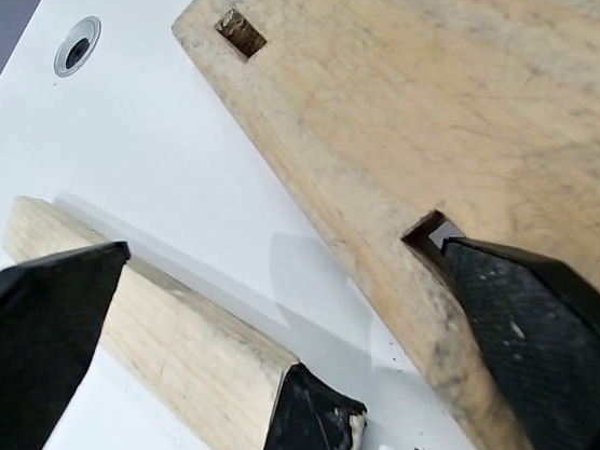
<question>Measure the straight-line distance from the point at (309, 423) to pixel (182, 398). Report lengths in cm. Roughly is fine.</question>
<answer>Going straight from the point at (309, 423) to pixel (182, 398) covers 5 centimeters.</answer>
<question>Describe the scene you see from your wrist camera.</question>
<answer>Two pieces of pale wood lie on a glossy white surface, the larger one scuffed and cut with rectangular slots. The smaller one has black material at one end, and a round metal-rimmed fitting is set into the surface near a corner. Your dark gripper fingers show at the left and right edges.</answer>
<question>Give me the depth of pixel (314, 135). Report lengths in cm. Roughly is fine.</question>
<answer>The camera sees pixel (314, 135) at a depth of 11 centimeters.</answer>
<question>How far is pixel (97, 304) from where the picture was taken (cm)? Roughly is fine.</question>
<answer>In this image, the depth of pixel (97, 304) is roughly 8 centimeters.</answer>
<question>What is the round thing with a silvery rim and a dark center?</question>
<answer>A metal-rimmed hole or fitting in the white surface</answer>
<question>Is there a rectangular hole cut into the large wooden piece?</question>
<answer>Yes, there is.</answer>
